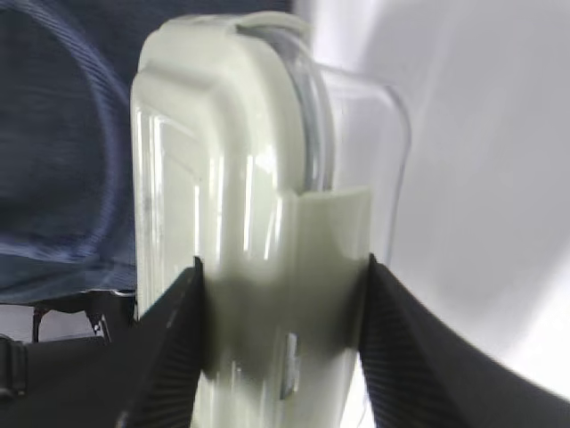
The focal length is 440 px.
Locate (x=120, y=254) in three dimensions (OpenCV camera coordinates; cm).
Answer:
(-10.0, 3.4, 26.5)

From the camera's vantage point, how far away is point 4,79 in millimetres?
198

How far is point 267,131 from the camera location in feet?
0.297

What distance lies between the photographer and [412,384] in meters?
0.074

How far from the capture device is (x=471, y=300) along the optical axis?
0.169m

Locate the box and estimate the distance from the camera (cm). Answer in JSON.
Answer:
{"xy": [241, 205], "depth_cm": 9.6}

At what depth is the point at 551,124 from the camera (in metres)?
0.143

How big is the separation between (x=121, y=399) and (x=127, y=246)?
8.45 inches

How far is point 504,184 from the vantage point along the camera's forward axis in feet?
0.515

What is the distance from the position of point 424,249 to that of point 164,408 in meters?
0.137

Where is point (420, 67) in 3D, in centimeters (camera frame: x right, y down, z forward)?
(5.6, -5.5, 18.5)

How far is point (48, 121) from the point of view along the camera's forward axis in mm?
213

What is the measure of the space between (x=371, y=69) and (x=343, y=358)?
146mm

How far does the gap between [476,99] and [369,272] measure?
0.093 m

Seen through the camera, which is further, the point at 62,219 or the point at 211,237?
the point at 62,219

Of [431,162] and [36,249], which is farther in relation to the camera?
[36,249]

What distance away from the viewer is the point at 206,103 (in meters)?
0.099

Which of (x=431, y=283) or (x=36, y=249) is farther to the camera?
(x=36, y=249)
